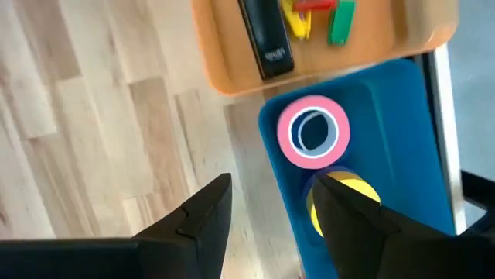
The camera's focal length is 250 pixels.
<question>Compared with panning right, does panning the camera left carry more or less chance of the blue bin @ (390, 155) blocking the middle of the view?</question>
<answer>less</answer>
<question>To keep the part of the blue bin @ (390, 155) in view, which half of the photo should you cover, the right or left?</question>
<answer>left</answer>
